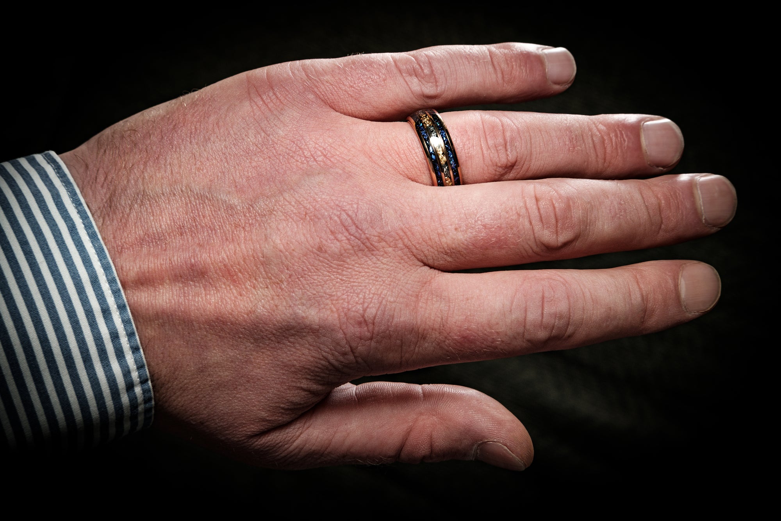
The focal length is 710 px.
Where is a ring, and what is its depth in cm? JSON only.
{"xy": [436, 147], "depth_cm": 20.2}
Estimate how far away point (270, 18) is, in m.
0.28
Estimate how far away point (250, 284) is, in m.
0.19
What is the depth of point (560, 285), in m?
0.19
